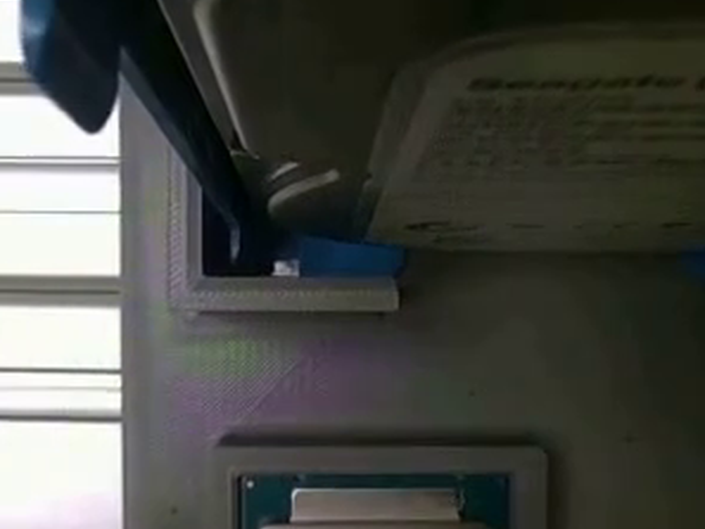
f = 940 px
> Could you estimate how far the pale holder near 535,482 is from the camera (m)? No need to be exact. Number only.
0.16
> Check whether the distance from the camera to the point at 214,214 is below 0.3 meters. Write 1 for yes and 0 for no.
1
> In this photo, does the point at 352,463 lie less than 0.1 meters from the point the shot was taken from? Write 1 for yes and 0 for no.
0
> Does the point at 677,300 lie beyond 0.077 meters of the camera? Write 1 for yes and 0 for no.
1
> Given 0.1 meters, is the point at 630,300 nearer the camera than that? Write 1 for yes and 0 for no.
0
> Looking at this photo, what's the depth of the point at 3,321 (m)? No need to be exact. Number only.
0.17
> is the point at 483,226 nearer to camera compared to the point at 198,77
Write 1 for yes and 0 for no.
0
